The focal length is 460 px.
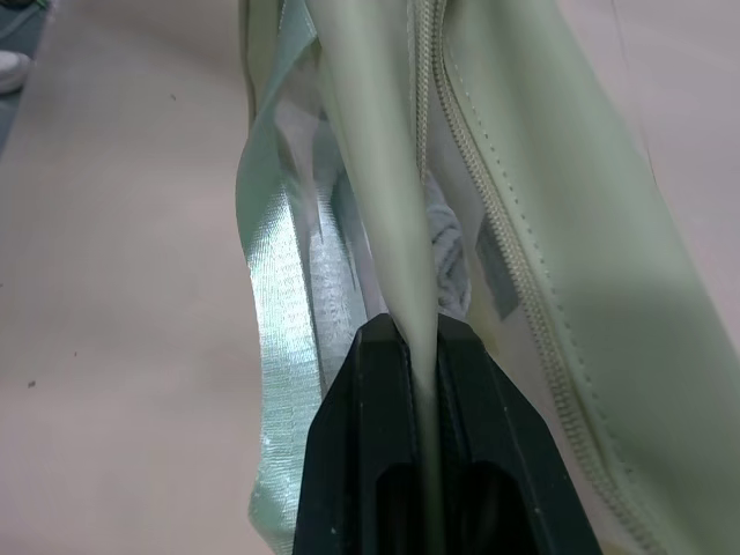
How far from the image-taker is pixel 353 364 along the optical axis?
7.3cm

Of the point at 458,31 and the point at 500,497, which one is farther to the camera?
the point at 458,31

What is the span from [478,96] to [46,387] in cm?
21.0

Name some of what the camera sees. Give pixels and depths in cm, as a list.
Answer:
- pale green fabric strip (377, 172): 8.0 cm

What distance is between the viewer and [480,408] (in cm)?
6.6

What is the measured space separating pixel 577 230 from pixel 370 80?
50 mm

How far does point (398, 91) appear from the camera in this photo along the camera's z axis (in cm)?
8.3

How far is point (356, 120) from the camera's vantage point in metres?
0.082

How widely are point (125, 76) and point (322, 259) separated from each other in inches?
8.55

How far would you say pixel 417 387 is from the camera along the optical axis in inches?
2.90

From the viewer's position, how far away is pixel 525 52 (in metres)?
0.099

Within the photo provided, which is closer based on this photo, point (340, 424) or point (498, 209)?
point (340, 424)

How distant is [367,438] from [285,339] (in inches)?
2.36

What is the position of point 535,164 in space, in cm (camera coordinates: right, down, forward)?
(3.6, -2.4, 9.6)

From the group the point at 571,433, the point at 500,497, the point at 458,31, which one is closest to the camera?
the point at 500,497

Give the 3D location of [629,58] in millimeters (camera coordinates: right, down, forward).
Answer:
(200, -167, 340)

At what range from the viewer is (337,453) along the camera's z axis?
0.206 feet

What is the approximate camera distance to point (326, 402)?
69 millimetres
